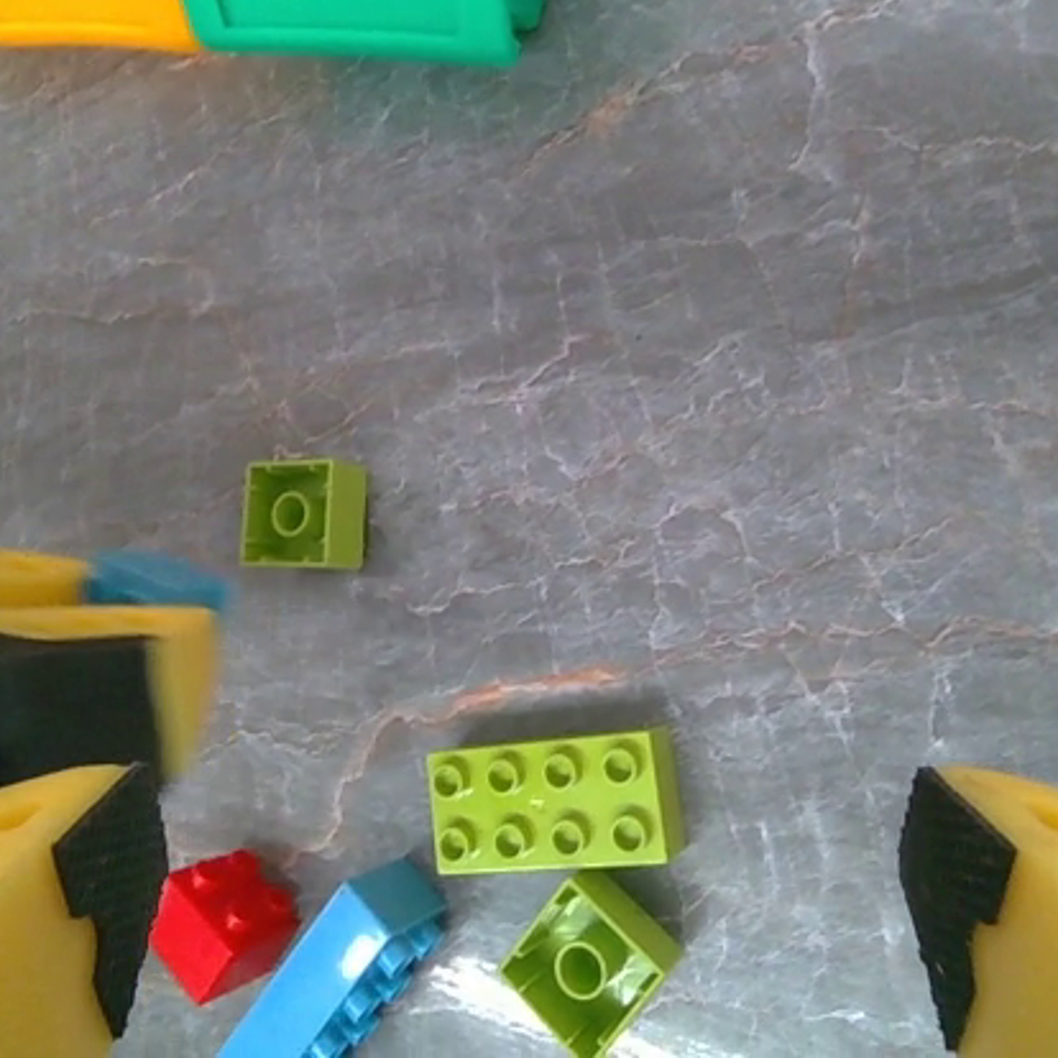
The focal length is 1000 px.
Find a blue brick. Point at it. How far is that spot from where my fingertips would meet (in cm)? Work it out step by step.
Where the fingertips would meet: at (530, 812), depth: about 9.3 cm
Blue brick: at (353, 962), depth: about 25.6 cm
Ahead = object depth - fingertip depth = 25.6 - 9.3 = 16.3 cm
Right of the fingertips: about -4.5 cm
Down from the fingertips: about 10.0 cm
Straight-line distance = sqrt(ahead^2 + right^2 + down^2) = sqrt(16.3^2 + (-4.5)^2 + 10.0^2) = 19.6 cm
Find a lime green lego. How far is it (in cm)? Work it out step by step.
Location: (558, 803)
Opposite edges: (432, 819), (678, 794)
Apparent span = sqrt((678 - 432)^2 + (819 - 794)^2) = 247 px
Physical span: about 6.6 cm
Distance = focal length * physical span / apparent span = 1000 * 6.6 / 247 = 26.7 cm
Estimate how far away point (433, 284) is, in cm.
32.1
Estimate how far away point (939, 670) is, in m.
0.243
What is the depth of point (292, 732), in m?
0.312
